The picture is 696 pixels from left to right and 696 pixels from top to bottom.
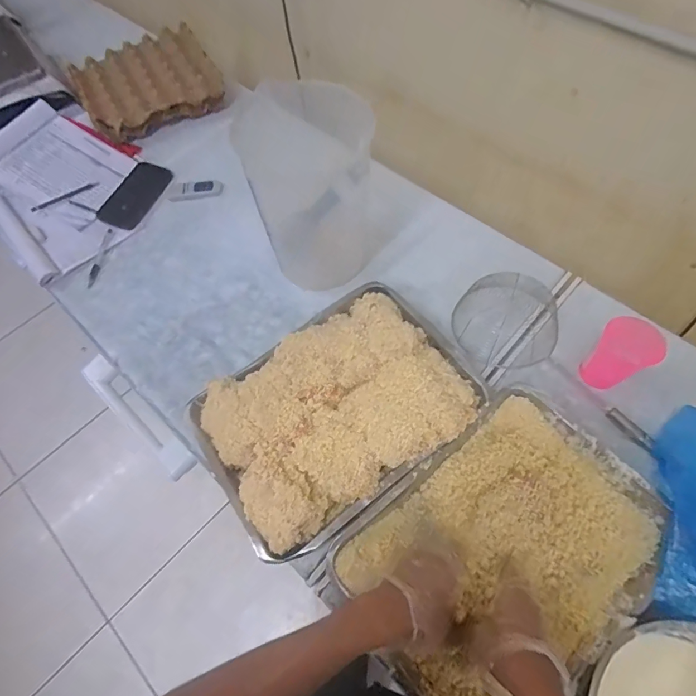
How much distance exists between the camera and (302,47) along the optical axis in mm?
1146

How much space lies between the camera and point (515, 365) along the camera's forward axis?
26.87 inches

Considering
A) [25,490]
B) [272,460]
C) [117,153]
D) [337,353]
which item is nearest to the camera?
[272,460]

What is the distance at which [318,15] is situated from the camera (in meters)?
1.107

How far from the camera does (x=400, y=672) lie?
46.9 centimetres

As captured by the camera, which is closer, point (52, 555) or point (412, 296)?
point (412, 296)

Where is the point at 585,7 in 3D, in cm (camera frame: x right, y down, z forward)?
(37.9, -54.3, 67.2)

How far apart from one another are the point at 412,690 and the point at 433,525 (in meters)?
0.181

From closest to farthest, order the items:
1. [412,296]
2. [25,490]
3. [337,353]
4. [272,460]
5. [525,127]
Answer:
1. [272,460]
2. [337,353]
3. [412,296]
4. [525,127]
5. [25,490]

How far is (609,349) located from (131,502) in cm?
176.8

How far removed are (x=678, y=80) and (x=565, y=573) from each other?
75.3cm

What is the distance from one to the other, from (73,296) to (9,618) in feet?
5.159

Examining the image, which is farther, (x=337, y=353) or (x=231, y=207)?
(x=231, y=207)

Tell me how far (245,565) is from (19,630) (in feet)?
3.307

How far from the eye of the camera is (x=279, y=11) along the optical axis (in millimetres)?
1056

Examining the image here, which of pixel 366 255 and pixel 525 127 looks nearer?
pixel 366 255

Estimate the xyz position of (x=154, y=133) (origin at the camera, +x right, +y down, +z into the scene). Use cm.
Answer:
(-45.8, -51.0, 99.9)

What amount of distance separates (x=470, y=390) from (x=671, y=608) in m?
0.329

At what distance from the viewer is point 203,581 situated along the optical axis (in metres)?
1.383

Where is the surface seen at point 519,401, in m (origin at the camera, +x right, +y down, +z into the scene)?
(0.252, 0.079, 0.620)

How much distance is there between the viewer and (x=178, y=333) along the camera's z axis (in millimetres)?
746

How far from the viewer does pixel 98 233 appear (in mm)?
863

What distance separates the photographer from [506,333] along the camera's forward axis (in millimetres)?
688
